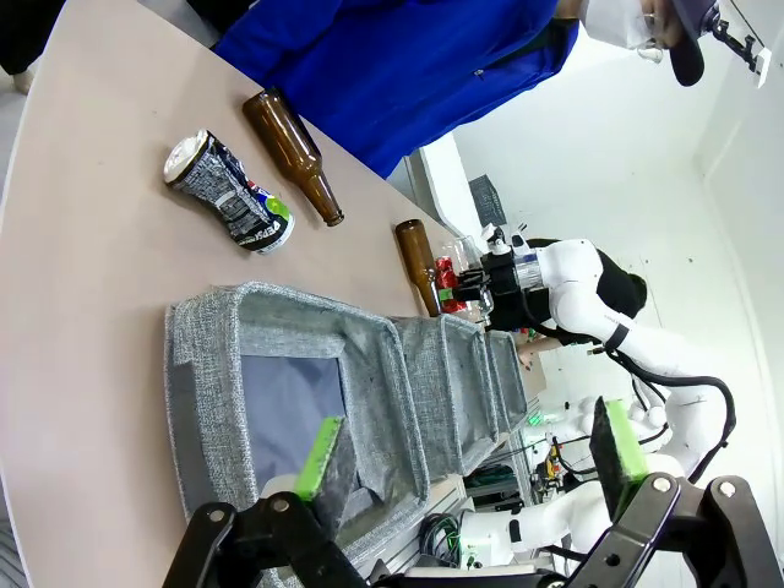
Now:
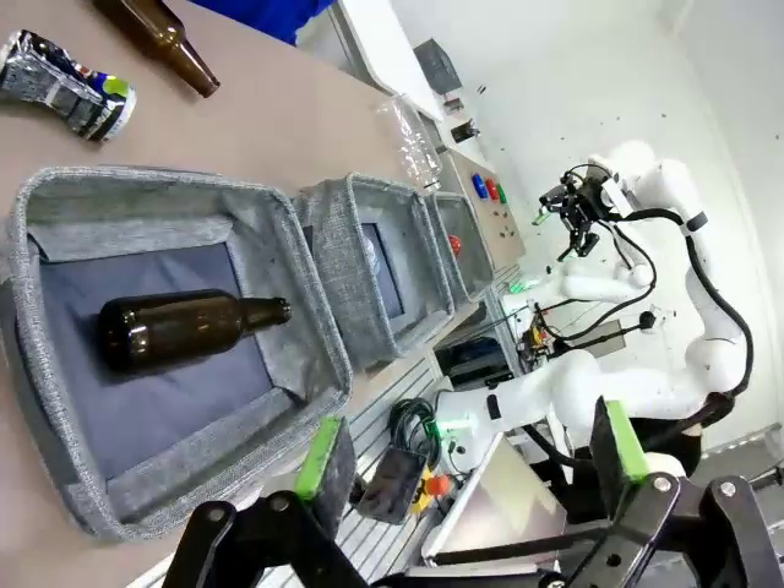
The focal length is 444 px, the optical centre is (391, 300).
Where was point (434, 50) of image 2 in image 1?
[486, 186]
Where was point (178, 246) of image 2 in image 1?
[305, 356]
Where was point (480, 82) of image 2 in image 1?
[522, 220]
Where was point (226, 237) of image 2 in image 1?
[339, 353]
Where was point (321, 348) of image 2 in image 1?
[404, 459]
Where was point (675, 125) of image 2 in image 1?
[701, 270]
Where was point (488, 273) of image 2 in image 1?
[522, 407]
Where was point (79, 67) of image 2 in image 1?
[246, 180]
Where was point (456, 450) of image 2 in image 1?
[473, 564]
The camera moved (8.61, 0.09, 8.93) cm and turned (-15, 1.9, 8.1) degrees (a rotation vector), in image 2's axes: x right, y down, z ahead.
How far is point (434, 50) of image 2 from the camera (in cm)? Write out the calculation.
In image 1: (486, 186)
Lens distortion: too large to triangulate
Estimated depth: about 181.2 cm
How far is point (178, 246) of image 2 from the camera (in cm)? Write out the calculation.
In image 1: (305, 356)
Lens distortion: too large to triangulate
Estimated depth: about 36.9 cm
